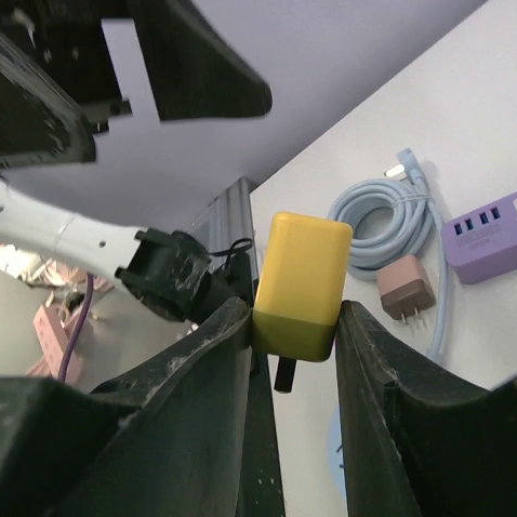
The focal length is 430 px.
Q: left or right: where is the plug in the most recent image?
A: right
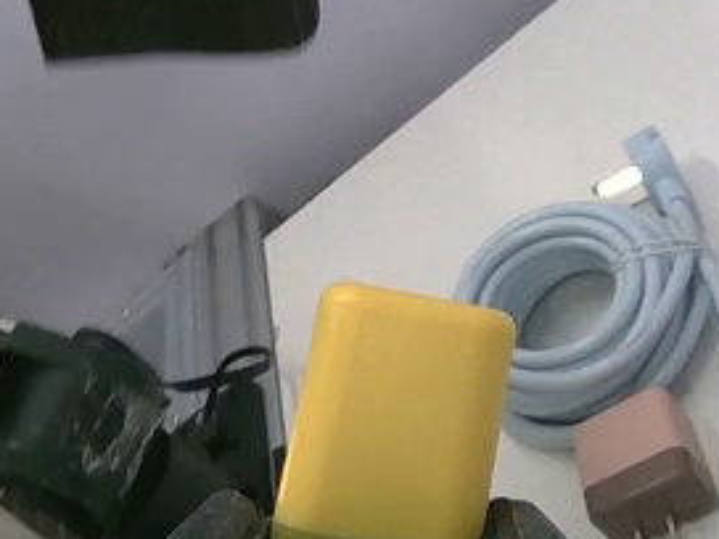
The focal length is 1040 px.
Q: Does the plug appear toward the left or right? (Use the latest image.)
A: right
